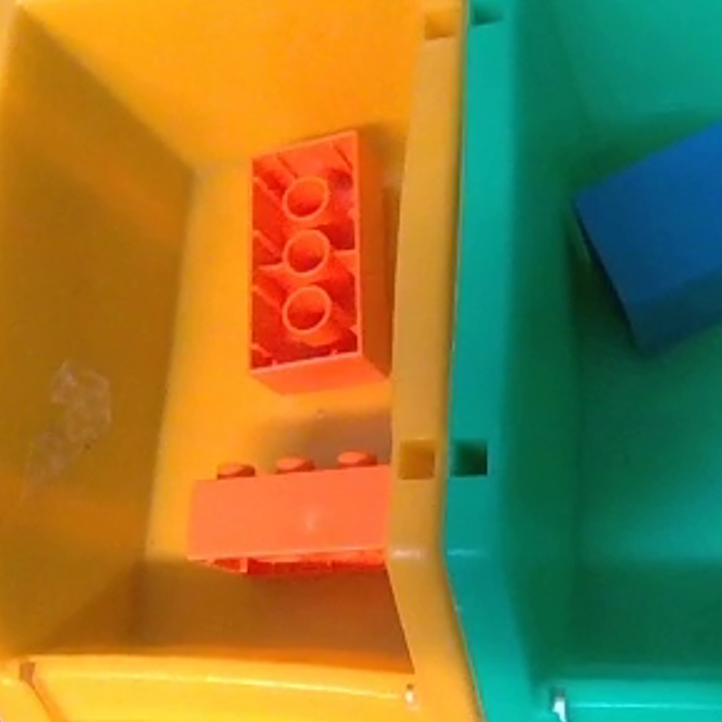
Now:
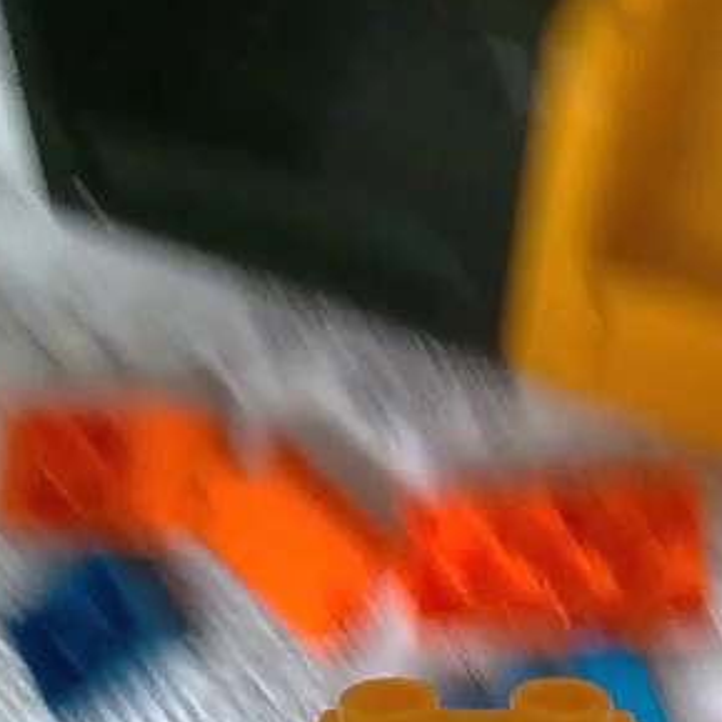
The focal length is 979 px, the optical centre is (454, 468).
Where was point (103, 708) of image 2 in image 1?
out of view
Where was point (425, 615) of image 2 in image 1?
out of view
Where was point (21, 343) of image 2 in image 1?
out of view
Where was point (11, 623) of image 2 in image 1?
out of view
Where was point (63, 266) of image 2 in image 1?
out of view
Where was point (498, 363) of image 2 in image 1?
out of view
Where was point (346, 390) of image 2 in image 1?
out of view
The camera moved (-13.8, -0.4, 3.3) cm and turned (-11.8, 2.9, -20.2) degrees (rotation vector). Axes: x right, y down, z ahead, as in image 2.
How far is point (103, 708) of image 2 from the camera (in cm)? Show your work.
In image 1: out of view, so can't triangulate
Depth ≈ 24.5 cm
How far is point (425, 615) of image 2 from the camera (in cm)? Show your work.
In image 1: out of view, so can't triangulate
Depth ≈ 21.1 cm
